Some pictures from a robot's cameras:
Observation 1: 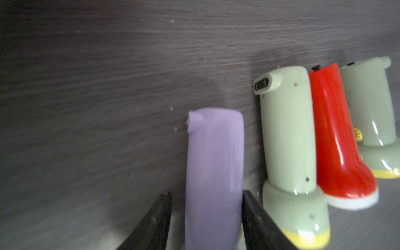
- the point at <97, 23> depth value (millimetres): 81
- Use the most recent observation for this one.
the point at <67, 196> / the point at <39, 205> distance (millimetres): 12
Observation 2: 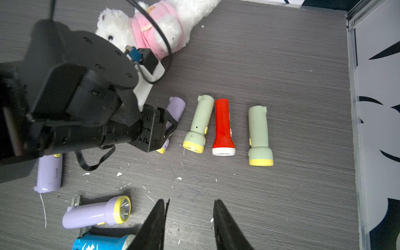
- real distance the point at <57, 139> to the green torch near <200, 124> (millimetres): 216
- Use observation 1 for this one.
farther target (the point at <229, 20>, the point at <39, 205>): point at <229, 20>
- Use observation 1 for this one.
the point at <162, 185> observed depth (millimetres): 98
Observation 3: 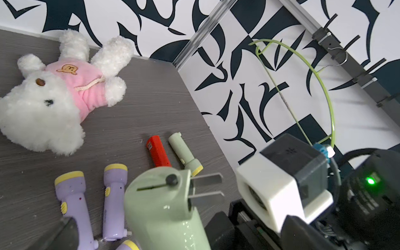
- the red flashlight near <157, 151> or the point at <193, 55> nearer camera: red flashlight near <157, 151>
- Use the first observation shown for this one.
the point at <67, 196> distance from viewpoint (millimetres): 79
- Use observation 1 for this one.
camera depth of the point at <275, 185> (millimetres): 107
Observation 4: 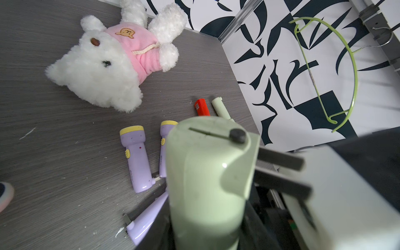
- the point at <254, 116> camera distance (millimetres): 752
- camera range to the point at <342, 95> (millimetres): 495
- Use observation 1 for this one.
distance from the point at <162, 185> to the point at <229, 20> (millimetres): 130
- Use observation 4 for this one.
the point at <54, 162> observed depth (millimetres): 232
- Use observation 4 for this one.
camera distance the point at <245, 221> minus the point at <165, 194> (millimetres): -219
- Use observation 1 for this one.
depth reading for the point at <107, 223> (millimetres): 86
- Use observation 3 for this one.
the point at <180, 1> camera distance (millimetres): 700
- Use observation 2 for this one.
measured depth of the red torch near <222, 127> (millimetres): 290
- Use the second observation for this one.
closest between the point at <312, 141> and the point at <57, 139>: point at <57, 139>
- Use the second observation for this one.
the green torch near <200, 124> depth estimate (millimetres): 293
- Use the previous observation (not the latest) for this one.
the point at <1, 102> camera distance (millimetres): 292
